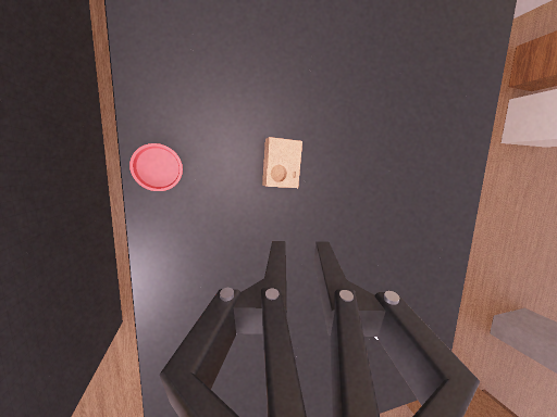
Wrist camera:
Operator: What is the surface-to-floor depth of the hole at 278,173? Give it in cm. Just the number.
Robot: 1.6
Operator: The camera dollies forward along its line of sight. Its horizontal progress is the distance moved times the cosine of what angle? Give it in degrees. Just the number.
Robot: 70
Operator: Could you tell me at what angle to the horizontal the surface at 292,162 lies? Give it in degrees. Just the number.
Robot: 0
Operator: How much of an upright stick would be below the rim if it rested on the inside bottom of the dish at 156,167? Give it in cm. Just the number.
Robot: 1.0
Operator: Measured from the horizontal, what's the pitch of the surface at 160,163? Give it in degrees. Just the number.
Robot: 0
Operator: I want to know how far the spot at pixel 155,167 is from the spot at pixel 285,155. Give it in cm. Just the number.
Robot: 21.7
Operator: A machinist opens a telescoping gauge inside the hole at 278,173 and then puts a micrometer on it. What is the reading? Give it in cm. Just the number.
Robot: 3.1
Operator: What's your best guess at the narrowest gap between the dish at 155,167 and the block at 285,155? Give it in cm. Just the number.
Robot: 13.8
